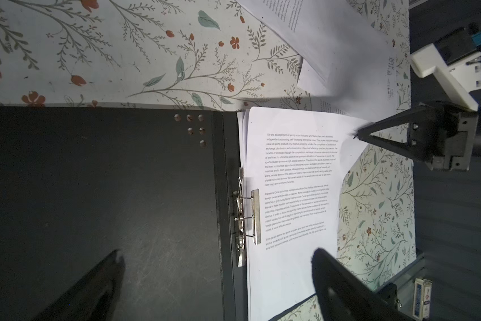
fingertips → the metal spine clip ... 18 cm
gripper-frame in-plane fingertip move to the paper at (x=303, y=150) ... Right: 15 cm; down: 6 cm
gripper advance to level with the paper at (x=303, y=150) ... 23 cm
